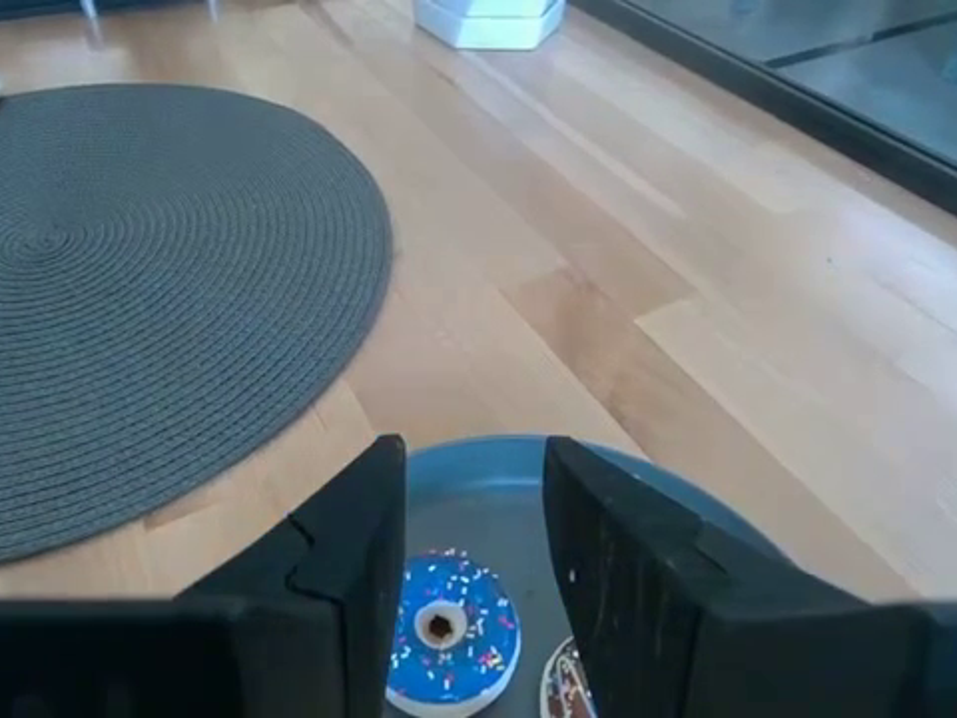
[request] Where does the blue mini donut at <443, 637> sit laterally compared with the fingertips?
[reply] Estimate: 0.6 centimetres to the left.
[request] Figure out if the end effector must move up or down in its own image frame to point at the blue mini donut at <443, 637>.
[reply] That's a move down.
[request] fingertips to the blue mini donut at <443, 637>, forward component along the approach axis only?
[reply] 5.5 centimetres.
